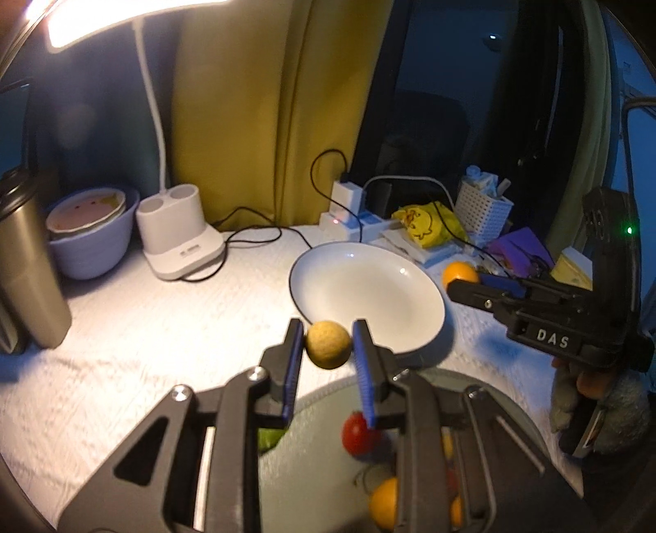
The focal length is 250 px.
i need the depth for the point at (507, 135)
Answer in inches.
28.5
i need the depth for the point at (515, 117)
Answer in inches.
26.7
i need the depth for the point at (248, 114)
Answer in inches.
10.1
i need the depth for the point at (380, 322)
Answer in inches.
10.3
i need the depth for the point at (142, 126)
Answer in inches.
7.5
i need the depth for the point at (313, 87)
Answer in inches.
10.6
